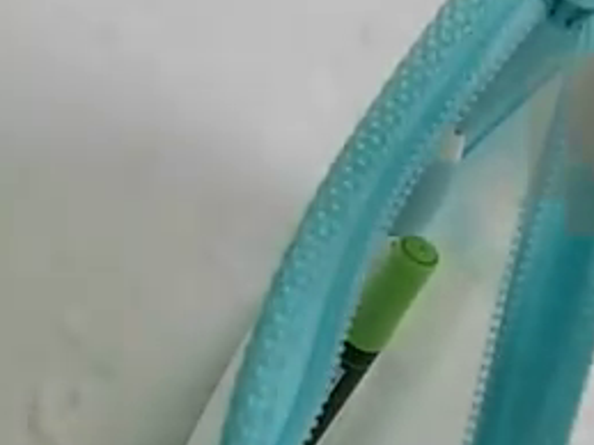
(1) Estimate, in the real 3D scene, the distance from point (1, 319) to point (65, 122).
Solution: about 7.0 centimeters
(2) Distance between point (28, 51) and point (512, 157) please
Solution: about 16.4 centimeters
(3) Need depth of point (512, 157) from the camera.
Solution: about 33.3 centimeters
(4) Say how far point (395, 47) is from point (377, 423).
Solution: about 12.5 centimeters
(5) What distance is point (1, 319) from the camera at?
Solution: about 32.4 centimeters
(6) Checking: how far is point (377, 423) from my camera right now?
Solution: about 30.7 centimeters
